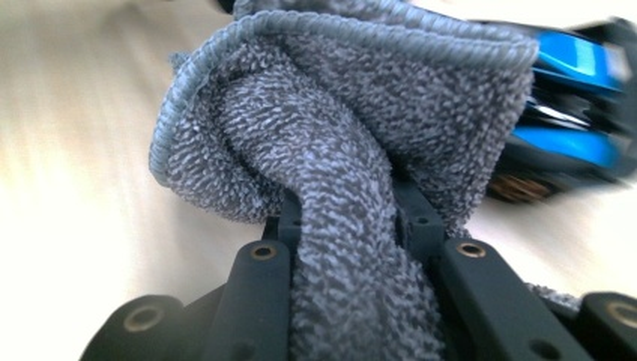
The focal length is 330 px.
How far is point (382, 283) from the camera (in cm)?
6.6
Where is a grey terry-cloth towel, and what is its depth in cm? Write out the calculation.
Location: (338, 128)
Edge pixels: (154, 129), (471, 212)
Size in pixels = √((471 − 154)² + (212 − 129)²) = 328 px
Physical size ≈ 8.5 cm
Depth = focal length × physical size / size in pixels = 330 × 8.5 / 328 = 8.6 cm
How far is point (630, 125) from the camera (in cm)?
10.4
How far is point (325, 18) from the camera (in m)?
0.076
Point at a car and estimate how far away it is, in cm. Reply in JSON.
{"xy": [570, 106], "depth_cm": 11.2}
